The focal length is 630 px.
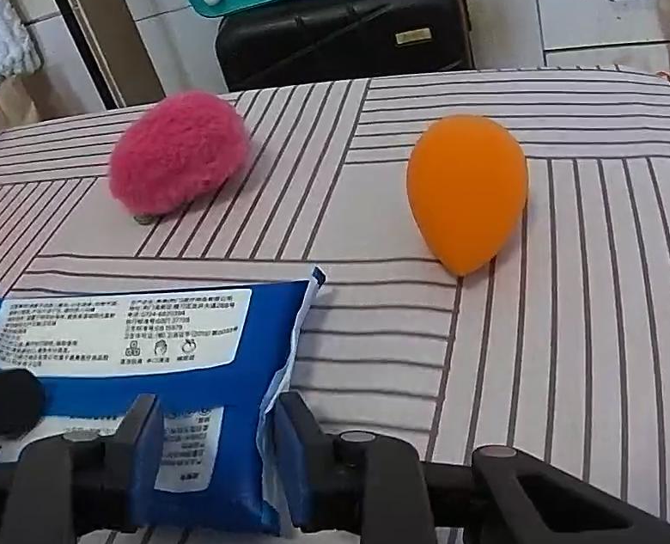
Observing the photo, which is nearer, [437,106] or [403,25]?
[437,106]

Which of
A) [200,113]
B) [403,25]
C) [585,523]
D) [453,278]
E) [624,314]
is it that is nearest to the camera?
[585,523]

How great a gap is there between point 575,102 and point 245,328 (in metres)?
0.185

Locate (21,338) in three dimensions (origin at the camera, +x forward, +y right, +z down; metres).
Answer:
(0.189, -0.100, 0.022)

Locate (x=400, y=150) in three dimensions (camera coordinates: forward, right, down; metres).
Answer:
(0.264, 0.028, -0.050)

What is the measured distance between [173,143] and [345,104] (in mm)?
95

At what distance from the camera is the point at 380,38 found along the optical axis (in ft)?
2.703

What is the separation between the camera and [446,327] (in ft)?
0.616

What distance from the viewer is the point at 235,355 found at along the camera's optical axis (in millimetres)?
171

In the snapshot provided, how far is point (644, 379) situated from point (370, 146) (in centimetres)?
15.6

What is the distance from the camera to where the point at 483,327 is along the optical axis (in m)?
0.184

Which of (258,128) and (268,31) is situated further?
(268,31)

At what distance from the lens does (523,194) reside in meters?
0.193

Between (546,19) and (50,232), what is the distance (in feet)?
3.172

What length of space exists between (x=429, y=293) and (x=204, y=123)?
11.5 cm

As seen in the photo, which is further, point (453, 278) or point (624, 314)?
point (453, 278)

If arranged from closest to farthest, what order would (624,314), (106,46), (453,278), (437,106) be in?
1. (624,314)
2. (453,278)
3. (437,106)
4. (106,46)

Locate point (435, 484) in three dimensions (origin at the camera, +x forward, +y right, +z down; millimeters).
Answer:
(89, 15, 30)

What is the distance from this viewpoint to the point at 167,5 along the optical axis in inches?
41.06

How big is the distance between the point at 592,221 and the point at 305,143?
133 mm

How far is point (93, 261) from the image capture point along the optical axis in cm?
25.0

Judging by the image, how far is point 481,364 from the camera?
6.86 inches

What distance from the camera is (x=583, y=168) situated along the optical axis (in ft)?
0.757
